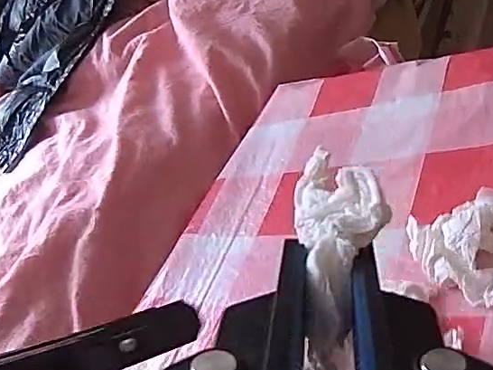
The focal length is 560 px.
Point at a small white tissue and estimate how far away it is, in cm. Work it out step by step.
Location: (445, 248)
Endpoints: (457, 207), (467, 301)
Apparent span = √((467 - 457)² + (301 - 207)²) = 95 px
Physical span ≈ 4.5 cm
Depth = focal length × physical span / apparent span = 560 × 4.5 / 95 = 26.5 cm
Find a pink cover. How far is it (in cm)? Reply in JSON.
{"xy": [49, 248], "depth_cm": 40.9}
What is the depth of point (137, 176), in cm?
44.8
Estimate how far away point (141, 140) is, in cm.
48.0
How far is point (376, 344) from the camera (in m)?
0.087
